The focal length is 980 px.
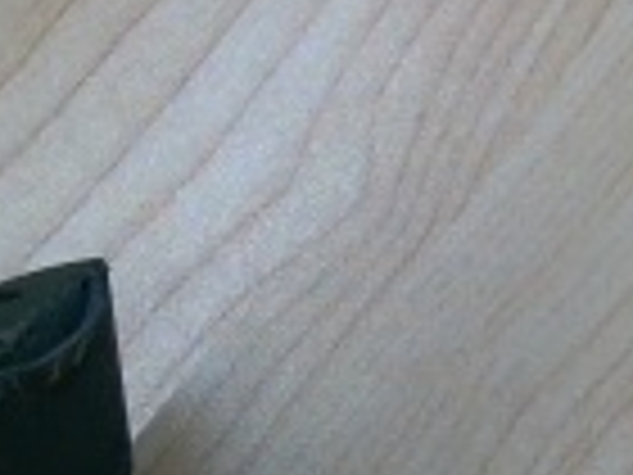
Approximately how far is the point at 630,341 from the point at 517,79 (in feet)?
0.122

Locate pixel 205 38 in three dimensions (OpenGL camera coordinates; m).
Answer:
(-0.013, 0.025, -0.130)

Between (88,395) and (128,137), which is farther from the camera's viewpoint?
(128,137)

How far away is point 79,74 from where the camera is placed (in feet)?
0.422

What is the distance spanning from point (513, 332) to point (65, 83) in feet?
0.209

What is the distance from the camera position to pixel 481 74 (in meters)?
0.123

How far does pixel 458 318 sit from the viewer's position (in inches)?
4.18

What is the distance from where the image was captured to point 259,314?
109 mm

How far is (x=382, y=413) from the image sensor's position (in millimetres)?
102

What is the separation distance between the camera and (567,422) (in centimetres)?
9.9

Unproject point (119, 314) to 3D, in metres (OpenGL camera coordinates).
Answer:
(-0.021, -0.009, -0.112)

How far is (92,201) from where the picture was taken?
0.390 ft

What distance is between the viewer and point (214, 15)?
131 mm

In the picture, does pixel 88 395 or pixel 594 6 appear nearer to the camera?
pixel 88 395

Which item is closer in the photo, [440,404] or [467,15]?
[440,404]

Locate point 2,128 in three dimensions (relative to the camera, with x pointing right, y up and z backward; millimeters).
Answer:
(-37, 13, -126)

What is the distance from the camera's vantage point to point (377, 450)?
0.328ft

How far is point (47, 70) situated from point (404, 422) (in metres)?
0.065

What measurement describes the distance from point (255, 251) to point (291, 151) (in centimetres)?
1.4

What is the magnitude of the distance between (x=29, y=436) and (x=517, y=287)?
2.17 inches
